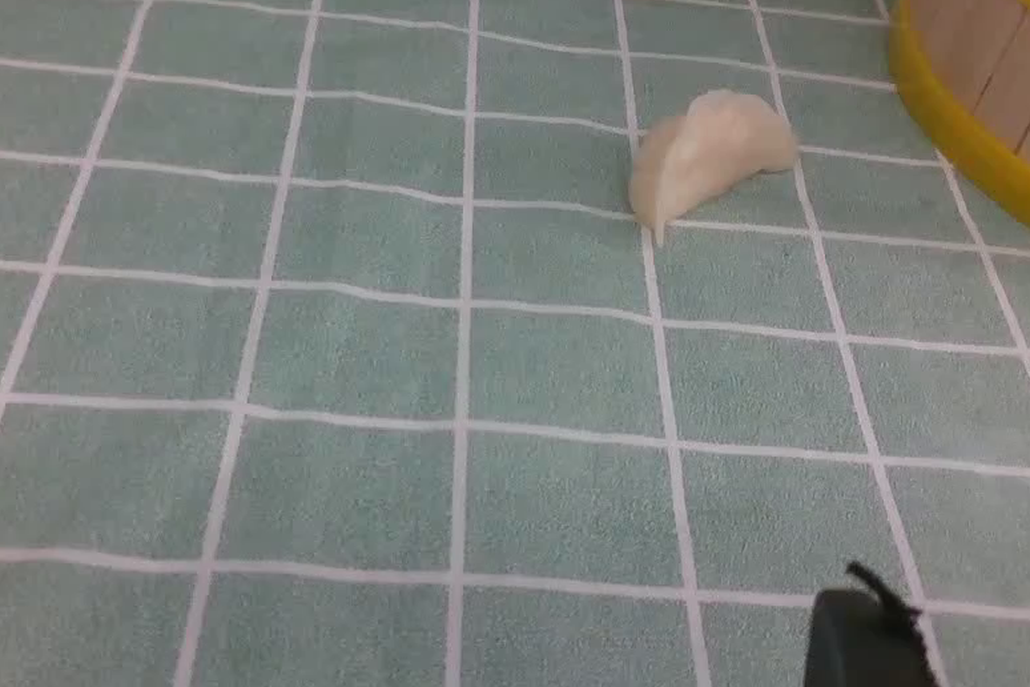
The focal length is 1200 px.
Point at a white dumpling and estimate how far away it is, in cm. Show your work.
Position in the image: (724, 143)
Edges: (680, 116), (724, 191)
Apparent span = sqrt((724 - 680)^2 + (191 - 116)^2) = 87 px
Physical span: about 2.4 cm
Depth = focal length * physical span / apparent span = 1200 * 2.4 / 87 = 33.1 cm
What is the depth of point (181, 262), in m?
0.284
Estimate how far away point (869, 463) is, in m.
0.272
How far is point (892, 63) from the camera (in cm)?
38.3
